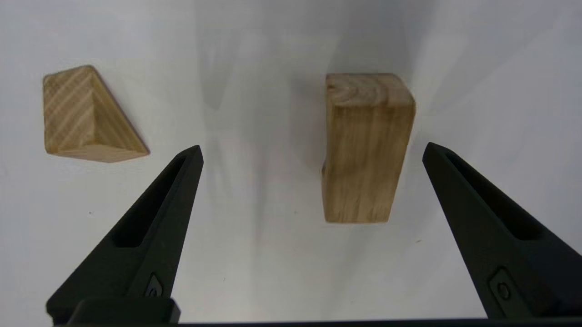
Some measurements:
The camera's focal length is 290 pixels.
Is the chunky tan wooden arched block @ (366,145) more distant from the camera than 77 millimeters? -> yes
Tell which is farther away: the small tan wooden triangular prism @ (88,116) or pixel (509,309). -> the small tan wooden triangular prism @ (88,116)
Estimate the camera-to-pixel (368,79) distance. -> 116 millimeters
